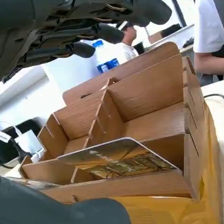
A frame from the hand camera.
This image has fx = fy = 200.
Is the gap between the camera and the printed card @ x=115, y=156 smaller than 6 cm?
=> nope
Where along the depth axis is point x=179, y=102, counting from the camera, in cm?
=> 23.8 cm
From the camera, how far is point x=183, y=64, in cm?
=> 19.9 cm
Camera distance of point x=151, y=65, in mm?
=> 250 mm
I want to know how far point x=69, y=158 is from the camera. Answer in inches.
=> 4.8 in
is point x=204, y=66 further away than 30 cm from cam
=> yep
